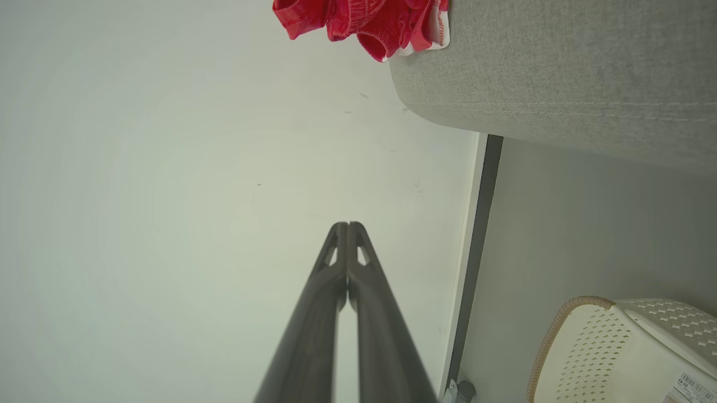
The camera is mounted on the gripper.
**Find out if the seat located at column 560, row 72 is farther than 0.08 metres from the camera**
Yes.

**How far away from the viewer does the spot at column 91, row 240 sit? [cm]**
62.2

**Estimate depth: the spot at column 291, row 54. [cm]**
53.8

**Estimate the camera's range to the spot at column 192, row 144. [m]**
0.580

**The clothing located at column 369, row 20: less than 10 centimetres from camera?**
No.

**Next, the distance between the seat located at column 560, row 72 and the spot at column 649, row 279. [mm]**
431

